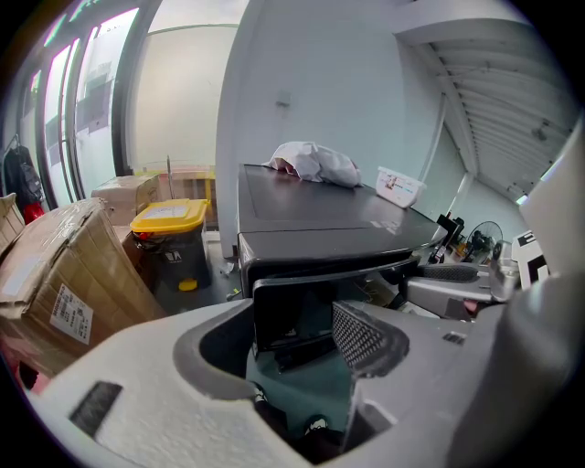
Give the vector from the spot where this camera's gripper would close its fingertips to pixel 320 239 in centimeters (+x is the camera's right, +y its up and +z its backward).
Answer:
(1.8, 4.6, -1.3)

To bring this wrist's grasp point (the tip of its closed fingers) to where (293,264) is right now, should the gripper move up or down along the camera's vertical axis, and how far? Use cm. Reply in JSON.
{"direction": "up", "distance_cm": 3.0}

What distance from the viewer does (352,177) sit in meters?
0.371

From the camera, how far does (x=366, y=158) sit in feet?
3.394

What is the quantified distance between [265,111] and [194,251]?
0.910 meters

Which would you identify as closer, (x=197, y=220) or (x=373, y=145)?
(x=197, y=220)

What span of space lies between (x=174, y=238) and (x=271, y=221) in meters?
0.670

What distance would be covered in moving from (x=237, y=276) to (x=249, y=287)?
3.338 ft

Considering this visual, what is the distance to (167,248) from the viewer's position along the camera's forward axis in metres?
0.547

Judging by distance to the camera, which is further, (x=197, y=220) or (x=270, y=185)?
(x=197, y=220)

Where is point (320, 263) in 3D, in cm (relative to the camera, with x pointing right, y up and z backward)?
(2.2, -2.5, -10.4)

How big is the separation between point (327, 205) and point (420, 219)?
30.6 centimetres

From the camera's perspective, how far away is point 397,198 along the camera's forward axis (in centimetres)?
36.9

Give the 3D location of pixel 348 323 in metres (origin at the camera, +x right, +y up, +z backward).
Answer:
(0.041, -0.066, -0.083)

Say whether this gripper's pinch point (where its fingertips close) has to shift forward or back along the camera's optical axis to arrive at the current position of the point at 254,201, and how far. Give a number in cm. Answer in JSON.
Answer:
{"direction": "forward", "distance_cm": 6.1}

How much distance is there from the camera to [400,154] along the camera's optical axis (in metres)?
1.122

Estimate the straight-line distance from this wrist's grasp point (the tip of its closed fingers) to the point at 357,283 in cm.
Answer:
5.2

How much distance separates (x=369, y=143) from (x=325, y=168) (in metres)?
1.017

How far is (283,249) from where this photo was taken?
0.103 m

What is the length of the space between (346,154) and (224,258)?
133.7cm

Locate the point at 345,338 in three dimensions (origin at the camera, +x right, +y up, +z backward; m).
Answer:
(0.040, -0.080, -0.083)

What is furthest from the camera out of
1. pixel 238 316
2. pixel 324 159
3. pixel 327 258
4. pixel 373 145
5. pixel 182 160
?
pixel 373 145

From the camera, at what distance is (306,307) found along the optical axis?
0.107m

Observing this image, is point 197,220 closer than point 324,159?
No

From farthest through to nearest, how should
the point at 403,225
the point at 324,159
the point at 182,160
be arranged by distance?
the point at 182,160 → the point at 324,159 → the point at 403,225

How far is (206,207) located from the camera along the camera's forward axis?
0.771m

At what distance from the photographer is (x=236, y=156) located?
2.478ft
